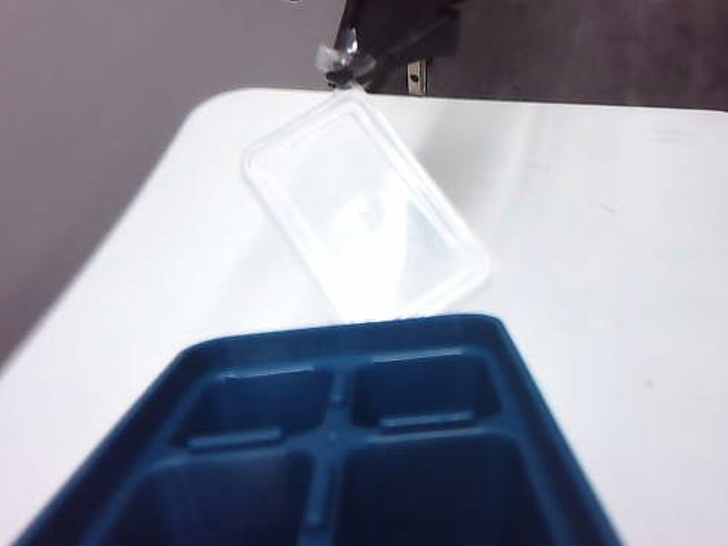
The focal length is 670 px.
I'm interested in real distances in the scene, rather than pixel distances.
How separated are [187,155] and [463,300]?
27.8 centimetres

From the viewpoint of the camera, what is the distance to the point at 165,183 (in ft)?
1.721

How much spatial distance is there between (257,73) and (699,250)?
1.057m

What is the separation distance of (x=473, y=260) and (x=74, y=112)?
667 millimetres

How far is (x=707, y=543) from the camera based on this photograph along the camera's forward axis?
0.272m

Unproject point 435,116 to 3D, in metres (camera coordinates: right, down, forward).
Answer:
(0.057, -0.126, 0.540)

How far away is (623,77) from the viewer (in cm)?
182.9

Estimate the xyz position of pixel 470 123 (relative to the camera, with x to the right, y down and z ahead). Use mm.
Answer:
(84, -117, 525)

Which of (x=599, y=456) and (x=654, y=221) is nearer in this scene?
(x=599, y=456)

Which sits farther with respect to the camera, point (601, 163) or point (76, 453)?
point (601, 163)

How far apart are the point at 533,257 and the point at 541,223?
1.27 inches

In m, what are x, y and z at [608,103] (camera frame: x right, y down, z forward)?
(0.648, -0.450, 1.757)

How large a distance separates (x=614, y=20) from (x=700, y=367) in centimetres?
201.1

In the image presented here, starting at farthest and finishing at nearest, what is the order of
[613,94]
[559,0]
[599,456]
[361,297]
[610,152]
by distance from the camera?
1. [559,0]
2. [613,94]
3. [610,152]
4. [361,297]
5. [599,456]

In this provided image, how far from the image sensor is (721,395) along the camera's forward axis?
321 millimetres

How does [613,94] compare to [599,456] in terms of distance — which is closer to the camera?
[599,456]

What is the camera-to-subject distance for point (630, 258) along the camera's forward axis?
0.396 meters

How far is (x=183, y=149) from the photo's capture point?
55.6 cm

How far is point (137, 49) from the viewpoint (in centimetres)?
97.6

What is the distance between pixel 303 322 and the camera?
398mm

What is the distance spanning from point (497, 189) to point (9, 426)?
1.073 ft

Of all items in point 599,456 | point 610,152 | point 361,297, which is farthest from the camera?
point 610,152

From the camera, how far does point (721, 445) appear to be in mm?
302
